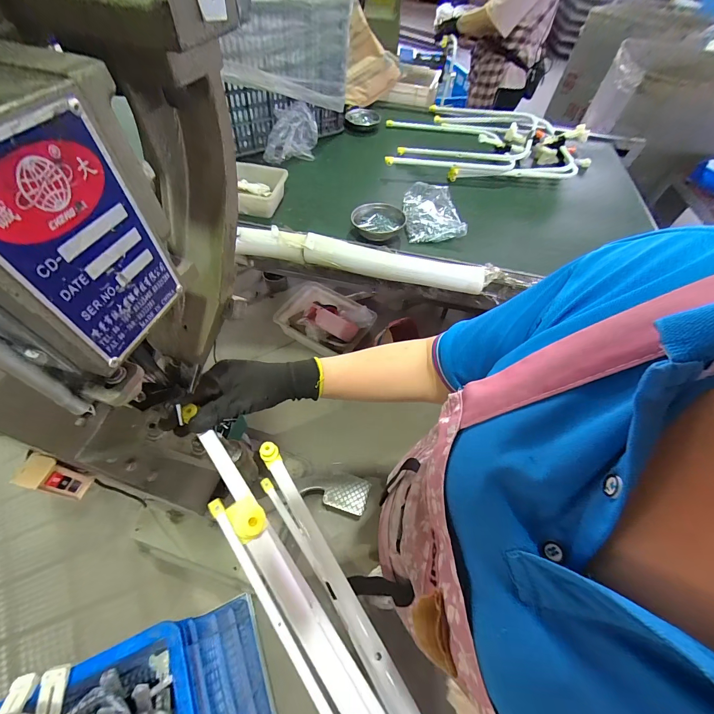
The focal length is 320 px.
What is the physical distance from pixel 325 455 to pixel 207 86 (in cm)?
132.2

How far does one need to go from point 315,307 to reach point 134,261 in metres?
1.541

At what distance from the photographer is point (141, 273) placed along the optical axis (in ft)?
0.613

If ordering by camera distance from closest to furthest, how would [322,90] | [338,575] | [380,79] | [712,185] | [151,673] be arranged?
1. [338,575]
2. [151,673]
3. [322,90]
4. [380,79]
5. [712,185]

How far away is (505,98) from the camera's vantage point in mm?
1959

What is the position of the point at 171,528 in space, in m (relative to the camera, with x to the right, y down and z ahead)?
(-0.686, 0.634, 1.169)

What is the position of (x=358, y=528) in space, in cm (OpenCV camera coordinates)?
(0.5, 68.0, 125.4)

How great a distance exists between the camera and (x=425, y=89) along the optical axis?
1.690 metres

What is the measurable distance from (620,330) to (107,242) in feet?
0.946

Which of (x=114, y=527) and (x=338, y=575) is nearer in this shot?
(x=338, y=575)

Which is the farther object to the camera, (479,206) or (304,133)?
(304,133)

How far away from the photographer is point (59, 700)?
0.493m

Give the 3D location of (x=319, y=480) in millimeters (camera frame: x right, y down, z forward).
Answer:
(-140, 456, 1163)

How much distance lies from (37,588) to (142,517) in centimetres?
41.5

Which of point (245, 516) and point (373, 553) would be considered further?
point (373, 553)

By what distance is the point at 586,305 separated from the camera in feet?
0.702

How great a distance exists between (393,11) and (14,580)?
3390 millimetres

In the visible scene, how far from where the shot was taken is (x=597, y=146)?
132.6 centimetres

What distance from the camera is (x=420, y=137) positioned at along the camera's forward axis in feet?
4.891

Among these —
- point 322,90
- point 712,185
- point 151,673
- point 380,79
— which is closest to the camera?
point 151,673

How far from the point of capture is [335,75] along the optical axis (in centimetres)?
119.3

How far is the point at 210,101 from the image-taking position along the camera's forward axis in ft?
0.643

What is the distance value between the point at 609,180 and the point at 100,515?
2.421m
